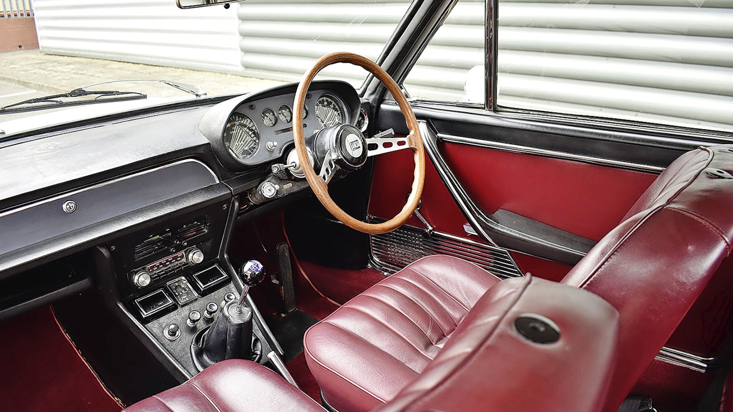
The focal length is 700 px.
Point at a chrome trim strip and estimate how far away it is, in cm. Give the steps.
Position in the image: (550, 153)
Endpoints: (438, 136), (664, 169)
Apparent size = sqrt((664 - 438)^2 + (169 - 136)^2) = 228 px
Actual size ≈ 53.9 cm
Distance from the camera = focal length * actual size / apparent size = 700 * 53.9 / 228 = 165.5 cm
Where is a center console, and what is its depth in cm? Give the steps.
Position in the image: (179, 287)
Endpoints: (135, 229), (286, 376)
Apparent size = sqrt((286 - 135)^2 + (376 - 229)^2) = 211 px
Actual size ≈ 48.5 cm
Distance from the camera = focal length * actual size / apparent size = 700 * 48.5 / 211 = 160.9 cm
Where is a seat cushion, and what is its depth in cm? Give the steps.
Position in the image: (230, 391)
Endpoints: (124, 409), (316, 403)
Apparent size = sqrt((316 - 124)^2 + (409 - 403)^2) = 192 px
Actual size ≈ 34.0 cm
Distance from the camera = focal length * actual size / apparent size = 700 * 34.0 / 192 = 124.0 cm
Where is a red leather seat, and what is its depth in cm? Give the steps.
Position in the image: (392, 330)
Endpoints: (320, 386), (477, 266)
Apparent size = sqrt((477 - 320)^2 + (386 - 266)^2) = 198 px
Actual size ≈ 39.6 cm
Distance from the camera = focal length * actual size / apparent size = 700 * 39.6 / 198 = 140.0 cm
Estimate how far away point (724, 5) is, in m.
1.575
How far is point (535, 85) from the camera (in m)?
1.826
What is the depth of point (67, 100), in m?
1.577
